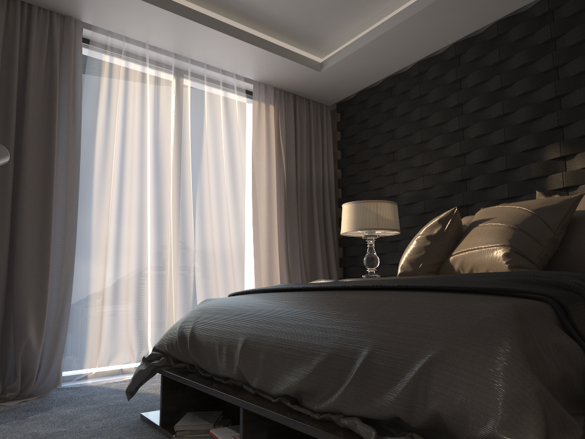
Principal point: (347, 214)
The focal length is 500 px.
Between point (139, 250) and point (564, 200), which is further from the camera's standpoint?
point (139, 250)

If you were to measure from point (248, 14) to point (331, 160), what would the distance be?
178 centimetres

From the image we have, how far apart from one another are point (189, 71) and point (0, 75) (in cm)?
135

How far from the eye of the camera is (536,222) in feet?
7.47

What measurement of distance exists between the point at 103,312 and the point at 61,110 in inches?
55.6

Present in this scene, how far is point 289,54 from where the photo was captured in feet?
13.8

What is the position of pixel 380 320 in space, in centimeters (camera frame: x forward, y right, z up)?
(126, 8, -27)

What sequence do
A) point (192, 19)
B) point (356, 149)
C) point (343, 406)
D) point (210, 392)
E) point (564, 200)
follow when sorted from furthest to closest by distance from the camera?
point (356, 149)
point (192, 19)
point (564, 200)
point (210, 392)
point (343, 406)

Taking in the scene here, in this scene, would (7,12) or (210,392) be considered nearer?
(210,392)

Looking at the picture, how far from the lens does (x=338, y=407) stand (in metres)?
1.22

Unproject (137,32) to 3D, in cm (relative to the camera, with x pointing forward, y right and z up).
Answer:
(373, -156, 135)

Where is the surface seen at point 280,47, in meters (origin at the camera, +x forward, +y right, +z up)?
(4.15, -0.56, 1.38)

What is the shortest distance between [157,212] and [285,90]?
5.82ft

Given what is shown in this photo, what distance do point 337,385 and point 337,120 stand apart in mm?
4302

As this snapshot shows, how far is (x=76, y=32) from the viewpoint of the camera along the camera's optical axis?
3541 millimetres

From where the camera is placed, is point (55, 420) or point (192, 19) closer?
point (55, 420)

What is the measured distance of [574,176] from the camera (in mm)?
3099

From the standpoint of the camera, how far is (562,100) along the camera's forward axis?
3.24 m

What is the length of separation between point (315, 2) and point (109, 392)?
2.97 meters

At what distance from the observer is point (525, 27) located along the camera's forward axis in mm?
3443

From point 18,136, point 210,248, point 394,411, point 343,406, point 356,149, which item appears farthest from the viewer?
point 356,149

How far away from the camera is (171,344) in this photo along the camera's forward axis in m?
2.23

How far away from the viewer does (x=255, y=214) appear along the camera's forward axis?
4468 millimetres
